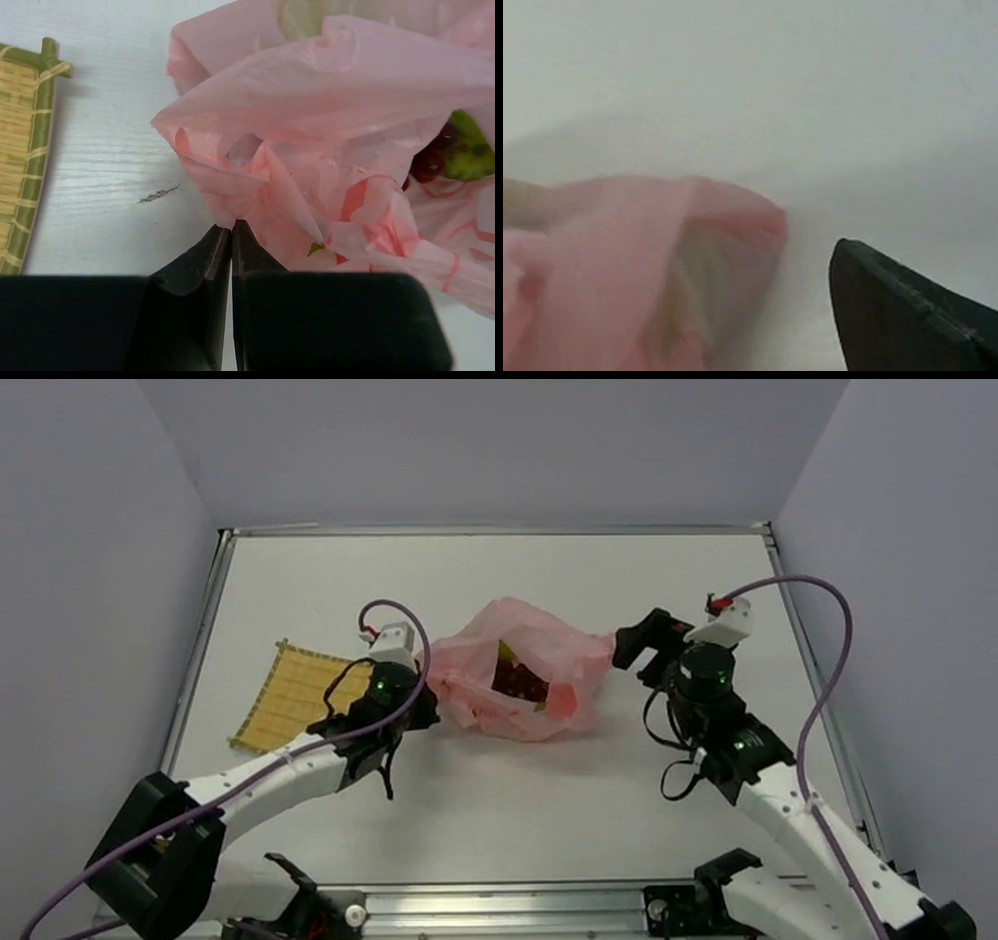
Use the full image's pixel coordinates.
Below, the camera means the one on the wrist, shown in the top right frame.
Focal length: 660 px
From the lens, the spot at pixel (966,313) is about 4in away.
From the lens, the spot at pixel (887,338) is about 5in away.
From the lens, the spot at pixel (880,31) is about 14in away.
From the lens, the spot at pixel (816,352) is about 13in away.
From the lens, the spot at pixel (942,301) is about 4in away.
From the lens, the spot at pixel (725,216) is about 12in away.
